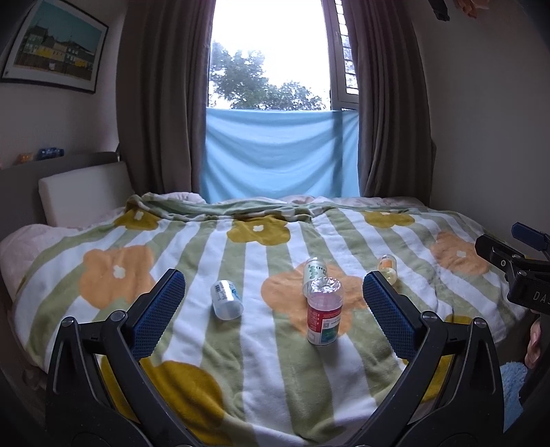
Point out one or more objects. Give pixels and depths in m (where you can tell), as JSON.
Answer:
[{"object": "blue cloth", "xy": [280, 162], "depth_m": 1.357}, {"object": "clear orange-tinted cup", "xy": [388, 268]}, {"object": "green-labelled cup", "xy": [315, 271], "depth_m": 0.476}, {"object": "flower-patterned blanket", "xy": [193, 264], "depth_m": 0.589}, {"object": "white headboard cushion", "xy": [82, 193]}, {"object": "red-labelled cup", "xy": [323, 311], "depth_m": 0.310}]

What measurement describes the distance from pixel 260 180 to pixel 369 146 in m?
0.742

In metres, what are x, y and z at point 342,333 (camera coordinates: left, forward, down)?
(-0.131, 0.350, 0.239)

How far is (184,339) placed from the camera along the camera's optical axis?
0.317 m

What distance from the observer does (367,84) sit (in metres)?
1.082

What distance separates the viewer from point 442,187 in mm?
1100

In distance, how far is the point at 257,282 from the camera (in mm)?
526

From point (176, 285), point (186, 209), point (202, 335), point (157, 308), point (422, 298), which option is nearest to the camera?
point (157, 308)

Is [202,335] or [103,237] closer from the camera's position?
[202,335]

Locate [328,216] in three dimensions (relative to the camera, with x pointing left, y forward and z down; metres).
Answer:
(-0.229, 0.892, 0.026)

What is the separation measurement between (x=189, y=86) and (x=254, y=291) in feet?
3.718

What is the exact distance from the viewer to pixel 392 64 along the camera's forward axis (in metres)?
1.014

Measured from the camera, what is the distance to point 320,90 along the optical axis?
1.284 metres

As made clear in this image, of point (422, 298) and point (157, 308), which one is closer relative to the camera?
point (157, 308)

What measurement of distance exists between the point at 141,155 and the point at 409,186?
1784 millimetres

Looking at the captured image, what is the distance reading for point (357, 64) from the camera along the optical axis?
3.543 feet

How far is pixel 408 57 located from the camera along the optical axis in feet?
3.270

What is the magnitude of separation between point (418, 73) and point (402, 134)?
527 mm
